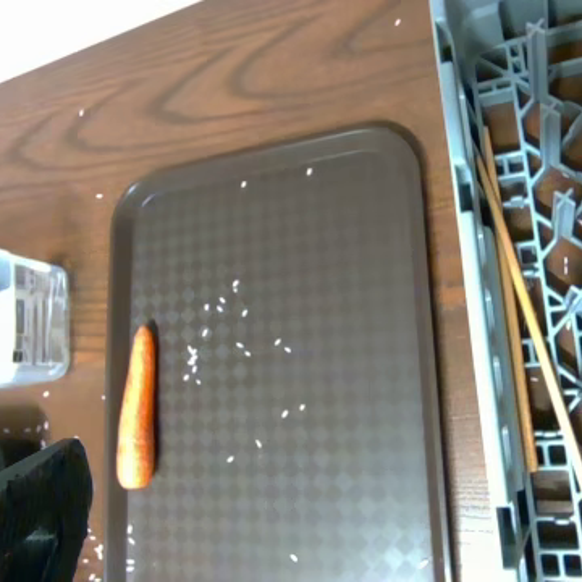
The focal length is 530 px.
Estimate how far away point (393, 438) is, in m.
0.389
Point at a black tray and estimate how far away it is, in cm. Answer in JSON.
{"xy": [295, 492], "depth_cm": 40.9}
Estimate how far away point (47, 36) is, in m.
0.551
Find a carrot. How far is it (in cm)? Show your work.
Pixel: (138, 403)
Edge pixels: (135, 489), (137, 330)
Size in the image = √((137 − 135)² + (489 − 330)²) = 159 px
Real size ≈ 13.4 cm
Depth = focal length × real size / size in the image = 530 × 13.4 / 159 = 44.7 cm
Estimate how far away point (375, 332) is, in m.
0.405
